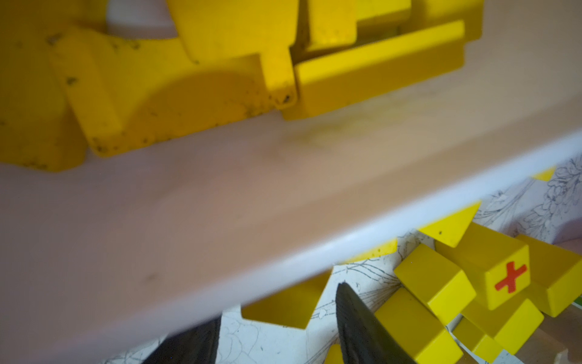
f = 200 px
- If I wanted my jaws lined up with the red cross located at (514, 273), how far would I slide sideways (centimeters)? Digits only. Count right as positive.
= 12.3
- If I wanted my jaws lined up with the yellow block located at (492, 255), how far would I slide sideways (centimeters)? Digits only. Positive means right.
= 11.0
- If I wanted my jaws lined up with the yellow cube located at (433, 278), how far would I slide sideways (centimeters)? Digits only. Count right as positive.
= 8.1
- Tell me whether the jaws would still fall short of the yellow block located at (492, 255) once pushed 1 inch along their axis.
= no
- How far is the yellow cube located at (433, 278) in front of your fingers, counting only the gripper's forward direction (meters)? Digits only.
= 0.012
